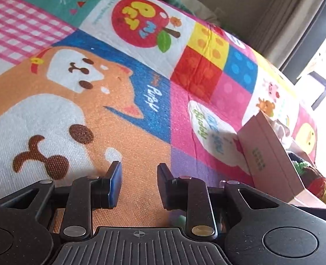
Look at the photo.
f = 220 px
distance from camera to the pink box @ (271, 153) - 30.9 centimeters.
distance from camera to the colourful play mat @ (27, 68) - 19.9 centimeters.
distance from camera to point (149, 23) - 40.1 centimeters.
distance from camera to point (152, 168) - 20.4 centimeters.
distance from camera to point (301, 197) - 23.3 centimeters.
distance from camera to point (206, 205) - 8.0 centimeters.
